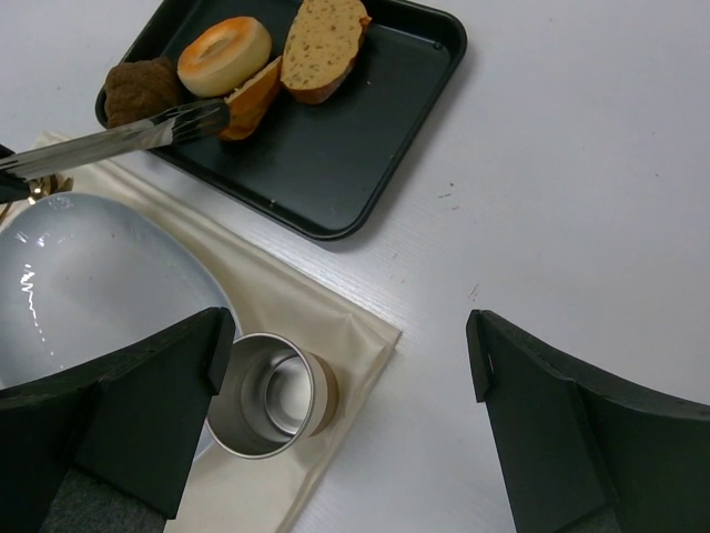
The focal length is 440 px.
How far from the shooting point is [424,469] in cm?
31.6

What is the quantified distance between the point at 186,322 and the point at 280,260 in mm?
259

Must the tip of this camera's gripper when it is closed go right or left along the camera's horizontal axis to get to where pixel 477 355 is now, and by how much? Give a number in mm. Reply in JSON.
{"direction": "right", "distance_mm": 44}

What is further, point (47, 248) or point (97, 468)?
point (47, 248)

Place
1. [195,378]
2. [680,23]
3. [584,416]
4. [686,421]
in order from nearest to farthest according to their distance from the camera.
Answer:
[686,421] → [584,416] → [195,378] → [680,23]

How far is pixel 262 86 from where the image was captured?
0.407 metres

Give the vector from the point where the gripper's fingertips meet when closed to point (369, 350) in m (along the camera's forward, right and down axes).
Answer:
(0.182, 0.010, 0.047)

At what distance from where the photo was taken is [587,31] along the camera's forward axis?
0.379 metres

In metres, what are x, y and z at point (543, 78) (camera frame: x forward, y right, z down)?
(0.376, 0.155, -0.161)

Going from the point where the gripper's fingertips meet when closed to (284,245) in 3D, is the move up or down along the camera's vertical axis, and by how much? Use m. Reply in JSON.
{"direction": "up", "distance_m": 0.035}

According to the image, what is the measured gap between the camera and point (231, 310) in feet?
1.146

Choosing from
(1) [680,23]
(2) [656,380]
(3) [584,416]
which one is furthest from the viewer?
(1) [680,23]

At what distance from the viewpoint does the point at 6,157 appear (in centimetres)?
33.5

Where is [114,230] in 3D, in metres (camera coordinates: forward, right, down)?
(0.421, -0.243, -0.032)

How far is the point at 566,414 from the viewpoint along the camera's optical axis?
0.077m

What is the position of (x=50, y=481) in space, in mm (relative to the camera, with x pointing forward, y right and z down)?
(72, -52, 36)

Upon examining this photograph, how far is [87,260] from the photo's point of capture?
1.394 feet

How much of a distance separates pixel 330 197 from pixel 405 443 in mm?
214

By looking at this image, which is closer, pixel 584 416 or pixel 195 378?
pixel 584 416

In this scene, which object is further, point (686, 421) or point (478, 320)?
point (478, 320)

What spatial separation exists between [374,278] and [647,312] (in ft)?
0.668

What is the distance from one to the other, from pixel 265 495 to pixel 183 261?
0.205 metres

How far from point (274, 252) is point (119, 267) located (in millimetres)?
157

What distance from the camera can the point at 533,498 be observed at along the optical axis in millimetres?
95

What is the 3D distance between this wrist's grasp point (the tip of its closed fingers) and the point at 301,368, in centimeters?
19.8

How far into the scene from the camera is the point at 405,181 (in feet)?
1.246

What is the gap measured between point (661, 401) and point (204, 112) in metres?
0.385
